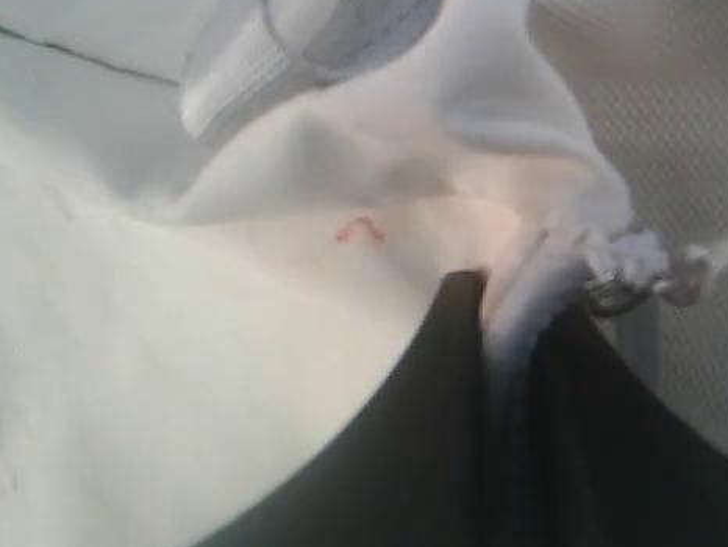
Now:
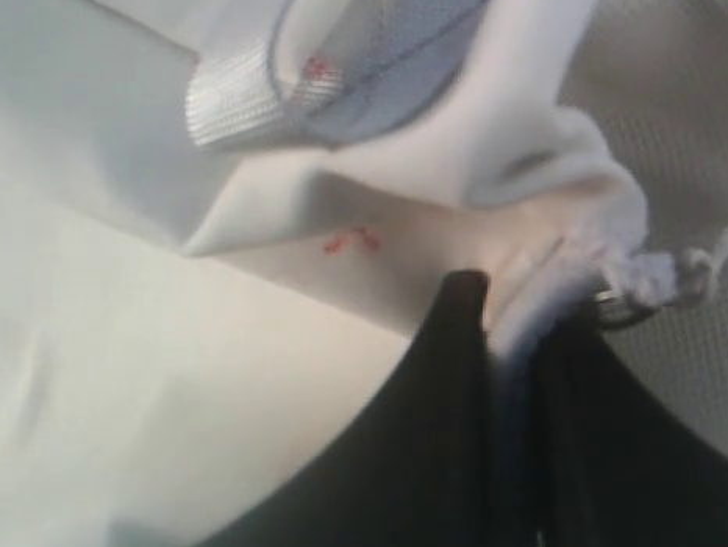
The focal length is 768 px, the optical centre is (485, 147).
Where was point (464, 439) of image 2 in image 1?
on the gripper
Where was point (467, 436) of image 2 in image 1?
on the gripper
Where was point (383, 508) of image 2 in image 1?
on the gripper
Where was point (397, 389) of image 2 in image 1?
on the gripper
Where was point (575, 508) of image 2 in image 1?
on the gripper
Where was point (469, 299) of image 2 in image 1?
on the gripper
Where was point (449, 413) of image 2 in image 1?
on the gripper
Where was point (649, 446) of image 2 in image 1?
on the gripper
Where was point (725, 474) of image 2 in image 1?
on the gripper
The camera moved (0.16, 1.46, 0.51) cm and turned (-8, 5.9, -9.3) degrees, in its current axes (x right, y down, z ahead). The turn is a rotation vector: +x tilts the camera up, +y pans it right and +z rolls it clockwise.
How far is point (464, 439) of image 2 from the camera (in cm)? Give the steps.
Same point in image 1: it moves with the camera, so can't triangulate
Depth by eye: about 7.5 cm
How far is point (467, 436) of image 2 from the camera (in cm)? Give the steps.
Same point in image 1: it moves with the camera, so can't triangulate
Depth by eye: about 7.7 cm
